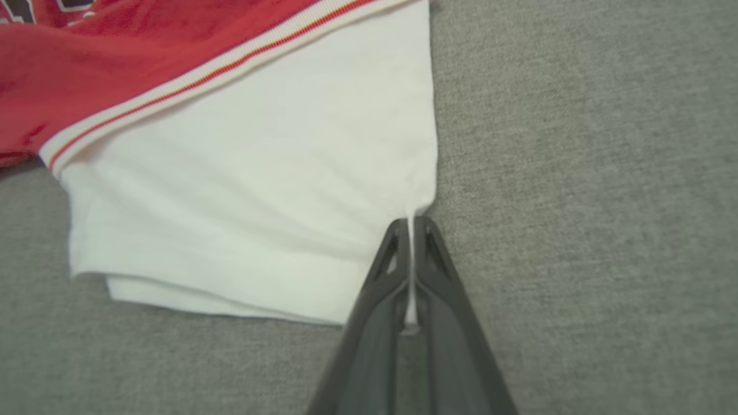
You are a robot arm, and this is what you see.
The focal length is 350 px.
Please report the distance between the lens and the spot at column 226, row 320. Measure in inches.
That's 4.0 in.
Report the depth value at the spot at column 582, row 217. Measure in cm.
About 8.3 cm.
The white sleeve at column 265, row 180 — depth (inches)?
Approximately 4.6 in.
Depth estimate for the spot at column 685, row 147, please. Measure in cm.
Maybe 8.3 cm.
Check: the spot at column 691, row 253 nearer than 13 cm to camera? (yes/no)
Yes.
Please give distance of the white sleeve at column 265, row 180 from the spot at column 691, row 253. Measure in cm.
About 11.9 cm.
